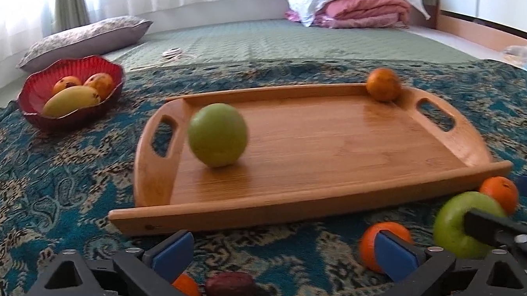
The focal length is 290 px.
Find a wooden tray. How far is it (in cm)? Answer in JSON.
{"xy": [326, 157], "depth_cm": 29.4}
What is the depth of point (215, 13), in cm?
154.0
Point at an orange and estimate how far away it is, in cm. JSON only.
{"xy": [383, 84], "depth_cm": 40.2}
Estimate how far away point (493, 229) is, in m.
0.129
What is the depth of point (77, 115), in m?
0.373
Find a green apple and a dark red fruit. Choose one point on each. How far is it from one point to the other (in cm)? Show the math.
Green apple: pixel (216, 135), depth ≈ 24.9 cm
Dark red fruit: pixel (228, 289), depth ≈ 15.7 cm
Difference in the image plane ≈ 10.1 cm
Depth difference = 24.9 − 15.7 = 9.2 cm
Distance = √(difference in the image plane² + depth difference²) = √(10.1² + 9.2²) = 13.7 cm
